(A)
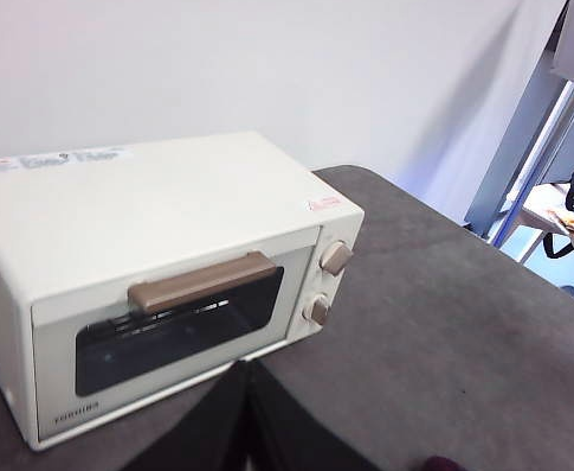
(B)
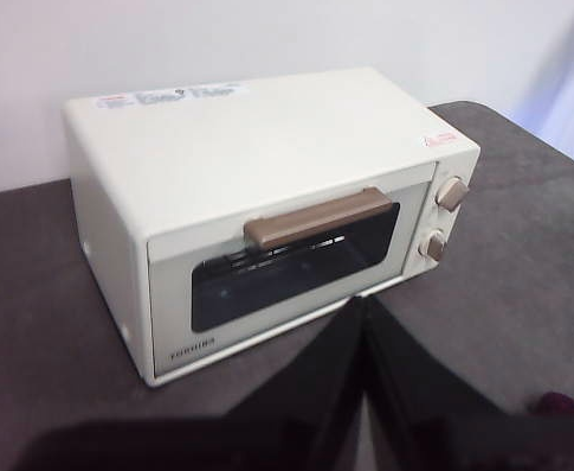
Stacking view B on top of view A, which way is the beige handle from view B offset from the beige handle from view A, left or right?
right
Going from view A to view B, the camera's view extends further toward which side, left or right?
left
